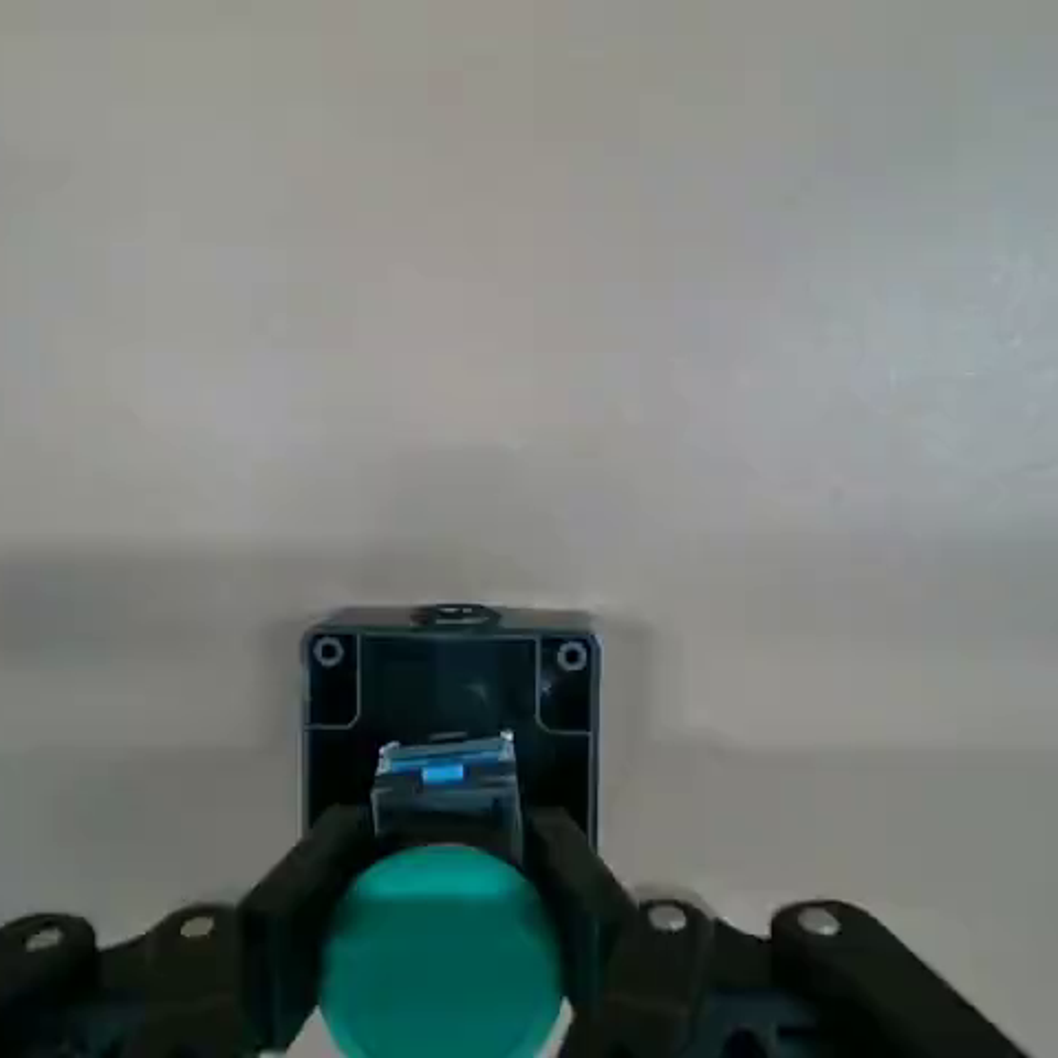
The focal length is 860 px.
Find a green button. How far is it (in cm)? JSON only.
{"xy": [441, 955], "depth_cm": 13.4}
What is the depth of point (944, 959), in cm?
23.2
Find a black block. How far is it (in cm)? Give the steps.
Position in the image: (455, 682)
Opposite edges: (304, 720), (599, 724)
Apparent size = √((599 - 304)² + (724 - 720)²) = 295 px
Real size ≈ 7.1 cm
Depth = focal length × real size / apparent size = 860 × 7.1 / 295 = 20.7 cm
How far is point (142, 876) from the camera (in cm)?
24.7
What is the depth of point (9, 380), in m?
0.243
